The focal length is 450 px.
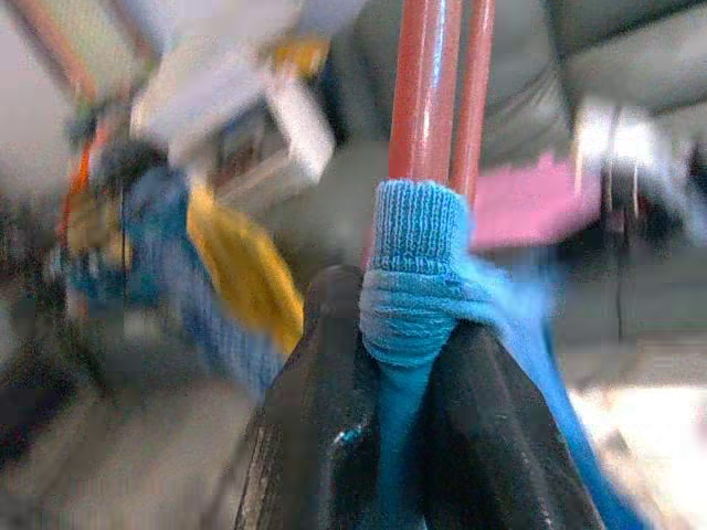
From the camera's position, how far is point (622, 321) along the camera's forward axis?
0.984m

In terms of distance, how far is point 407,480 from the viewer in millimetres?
69

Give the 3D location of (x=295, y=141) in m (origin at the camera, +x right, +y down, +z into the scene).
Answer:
(-0.159, -0.318, 1.163)

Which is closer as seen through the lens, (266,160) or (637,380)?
(637,380)

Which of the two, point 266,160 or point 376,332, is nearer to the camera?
point 376,332

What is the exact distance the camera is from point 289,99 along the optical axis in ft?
4.084

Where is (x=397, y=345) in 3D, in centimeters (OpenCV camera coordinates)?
(0.6, 1.2, 6.6)

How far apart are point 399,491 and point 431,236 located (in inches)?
1.56

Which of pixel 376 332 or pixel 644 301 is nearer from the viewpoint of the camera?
pixel 376 332

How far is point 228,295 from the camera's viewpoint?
991 mm

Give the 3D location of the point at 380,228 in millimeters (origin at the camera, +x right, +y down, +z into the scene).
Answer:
(4, -6, 70)

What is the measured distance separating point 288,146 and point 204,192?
38.4 cm

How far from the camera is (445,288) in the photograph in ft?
0.220

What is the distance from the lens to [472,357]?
0.212ft

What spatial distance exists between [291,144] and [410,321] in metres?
1.165

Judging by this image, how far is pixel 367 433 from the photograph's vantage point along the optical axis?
5.8cm

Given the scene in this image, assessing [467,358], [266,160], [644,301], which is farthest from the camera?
[266,160]

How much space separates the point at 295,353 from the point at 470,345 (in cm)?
2.7

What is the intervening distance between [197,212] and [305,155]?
15.42 inches

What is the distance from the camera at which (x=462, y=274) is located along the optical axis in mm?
69

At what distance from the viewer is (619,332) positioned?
3.318ft

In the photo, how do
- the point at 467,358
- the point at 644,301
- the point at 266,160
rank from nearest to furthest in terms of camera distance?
the point at 467,358 → the point at 644,301 → the point at 266,160
